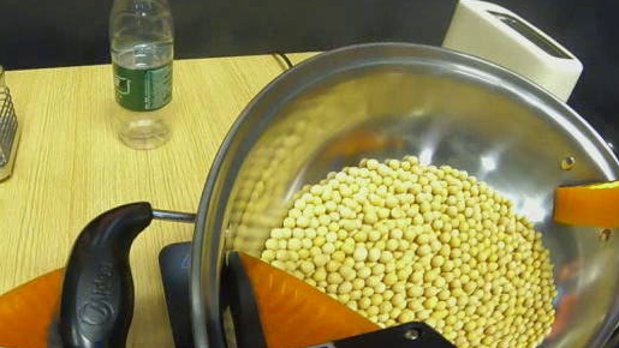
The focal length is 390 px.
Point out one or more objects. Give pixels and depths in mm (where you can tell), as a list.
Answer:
- water bottle (142,51)
- black induction cooktop (179,295)
- steel pot (441,103): 225 mm

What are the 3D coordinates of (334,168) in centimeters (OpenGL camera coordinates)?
(1.4, 0.3, -21.8)

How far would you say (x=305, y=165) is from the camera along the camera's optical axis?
19.8 cm

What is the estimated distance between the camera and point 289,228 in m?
0.189

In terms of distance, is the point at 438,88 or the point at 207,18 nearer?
the point at 438,88

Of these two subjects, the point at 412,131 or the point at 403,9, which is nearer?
the point at 412,131

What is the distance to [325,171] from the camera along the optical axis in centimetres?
21.3

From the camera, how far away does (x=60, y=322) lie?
0.083m

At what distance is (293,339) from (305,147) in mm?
118

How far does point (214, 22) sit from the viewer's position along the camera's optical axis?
0.489m

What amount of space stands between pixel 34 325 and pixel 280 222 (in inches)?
5.00

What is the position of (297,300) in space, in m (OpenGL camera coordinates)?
(0.000, -0.044, -0.112)

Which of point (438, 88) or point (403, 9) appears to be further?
point (403, 9)

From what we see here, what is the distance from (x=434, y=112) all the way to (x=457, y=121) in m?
0.020

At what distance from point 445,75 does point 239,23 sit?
1.292 feet

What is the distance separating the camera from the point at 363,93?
0.199 meters

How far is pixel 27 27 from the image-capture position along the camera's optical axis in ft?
1.230

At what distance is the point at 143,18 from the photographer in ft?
0.775
